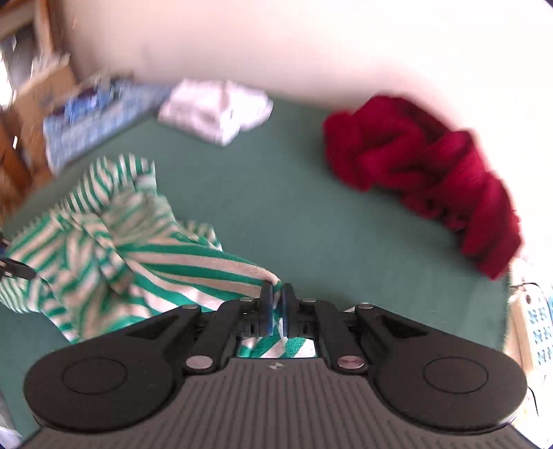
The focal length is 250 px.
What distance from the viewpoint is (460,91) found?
0.320 metres

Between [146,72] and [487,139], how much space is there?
43.89 inches

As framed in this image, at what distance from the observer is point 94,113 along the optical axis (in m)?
0.677

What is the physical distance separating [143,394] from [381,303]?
235mm

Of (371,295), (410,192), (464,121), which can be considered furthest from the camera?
(464,121)

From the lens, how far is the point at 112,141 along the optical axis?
0.482 meters

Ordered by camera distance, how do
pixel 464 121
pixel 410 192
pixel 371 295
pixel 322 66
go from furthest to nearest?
1. pixel 322 66
2. pixel 464 121
3. pixel 410 192
4. pixel 371 295

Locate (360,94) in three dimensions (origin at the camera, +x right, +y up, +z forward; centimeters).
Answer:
(17.0, 26.6, 45.5)

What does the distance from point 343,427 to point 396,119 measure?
403mm

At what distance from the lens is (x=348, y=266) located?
0.866ft

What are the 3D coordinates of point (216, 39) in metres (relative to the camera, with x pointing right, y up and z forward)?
(-0.161, 0.501, 0.548)

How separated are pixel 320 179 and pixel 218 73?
50.8cm

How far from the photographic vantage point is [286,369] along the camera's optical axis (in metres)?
0.056

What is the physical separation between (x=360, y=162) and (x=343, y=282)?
16.6 cm

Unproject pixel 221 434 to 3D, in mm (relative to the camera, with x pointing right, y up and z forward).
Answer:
(-10, -39, 36)

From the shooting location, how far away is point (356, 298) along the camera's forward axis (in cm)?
23.9

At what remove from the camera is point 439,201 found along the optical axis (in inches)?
10.68

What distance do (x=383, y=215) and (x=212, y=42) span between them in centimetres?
63.4

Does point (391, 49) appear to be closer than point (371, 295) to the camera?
No

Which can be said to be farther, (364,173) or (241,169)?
(241,169)

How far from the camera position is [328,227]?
0.985 feet

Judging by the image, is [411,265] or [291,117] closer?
[411,265]

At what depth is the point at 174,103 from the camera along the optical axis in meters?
0.479
